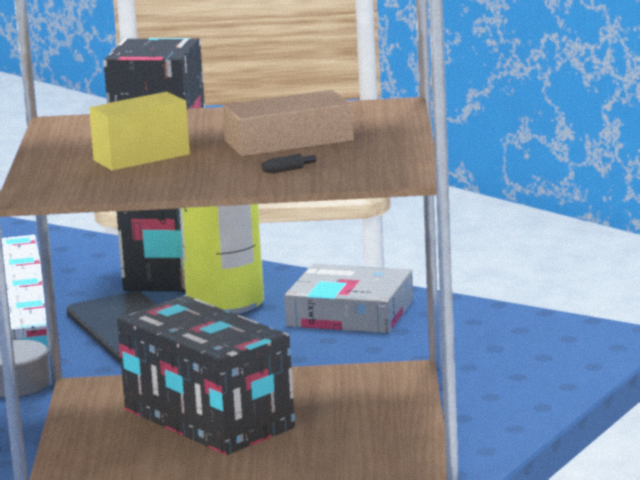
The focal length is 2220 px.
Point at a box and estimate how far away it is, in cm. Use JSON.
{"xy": [207, 373], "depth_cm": 158.6}
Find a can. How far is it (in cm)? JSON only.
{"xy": [223, 256], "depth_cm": 184.8}
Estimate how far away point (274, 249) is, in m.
4.436
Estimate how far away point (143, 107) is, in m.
1.542
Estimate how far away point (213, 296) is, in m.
1.861
